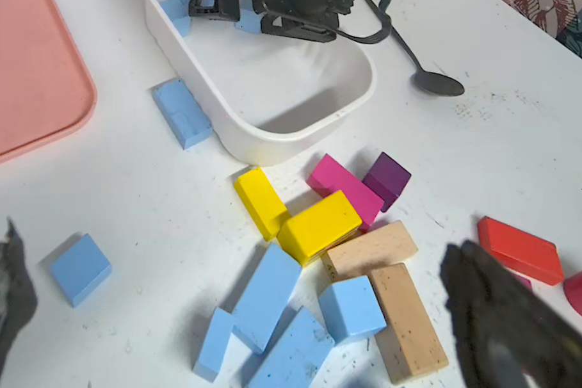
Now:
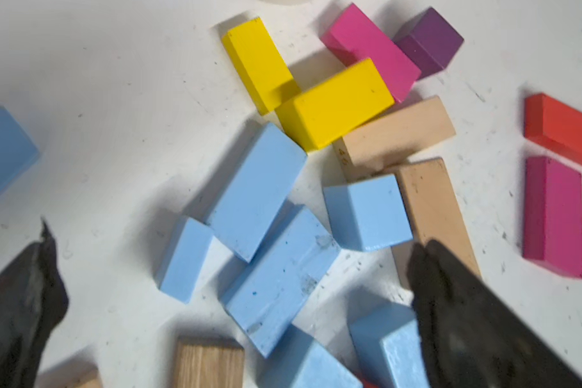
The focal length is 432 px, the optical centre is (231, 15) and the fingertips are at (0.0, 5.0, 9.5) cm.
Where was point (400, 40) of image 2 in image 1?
[365, 178]
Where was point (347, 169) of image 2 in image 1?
[335, 280]
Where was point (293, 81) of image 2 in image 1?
[287, 212]
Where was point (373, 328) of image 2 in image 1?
out of view
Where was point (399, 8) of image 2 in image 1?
[366, 157]
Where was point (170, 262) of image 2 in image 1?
[201, 348]
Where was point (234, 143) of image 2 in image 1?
[247, 263]
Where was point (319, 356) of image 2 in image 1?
out of view
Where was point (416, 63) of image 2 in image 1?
[379, 195]
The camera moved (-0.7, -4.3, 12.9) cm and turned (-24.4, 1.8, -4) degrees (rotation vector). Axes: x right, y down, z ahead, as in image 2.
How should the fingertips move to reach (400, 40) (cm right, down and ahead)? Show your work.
Match in image 1: (365, 178)
Lens distortion: small
With the camera's turn undone = (365, 178) rotated by (24.4, -1.8, 4) degrees = (337, -6)
Disparity in x = 337 − 400 = -63 px
Pixels from centre = 337 − 231 = 106 px
Depth = (focal length × move right − pixels from centre × move ahead) ÷ disparity = (432 × (-0.7) − 106 × 12.9) ÷ (-63) = (-302.4 − 1367.4) ÷ (-63) = -1669.8 ÷ (-63) = 26.5 cm
Right of the camera = (x − centre x) × depth ÷ focal length = (400 − 231) × 26.5 ÷ 432 = 10.4 cm
Down from the camera = (y − centre y) × depth ÷ focal length = (40 − 15) × 26.5 ÷ 432 = 1.5 cm
Offset = (right, down, depth) − fingertips = (10.4, 1.5, 26.5) − (0.0, 5.0, 9.5) = (10.4, -3.5, 17.0) cm
Between the fingers? no
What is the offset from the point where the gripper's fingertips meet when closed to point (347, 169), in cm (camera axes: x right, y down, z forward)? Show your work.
Match in image 1: (335, 280)
Lens distortion: small, but non-square pixels can throw off triangulation
Estimated depth ≈ 24.7 cm
Right of the camera ≈ 6.6 cm
Down from the camera ≈ 8.2 cm
Offset = (right, down, depth) − fingertips = (6.6, 8.2, 24.7) − (0.0, 5.0, 9.5) = (6.6, 3.2, 15.2) cm
Between the fingers? no
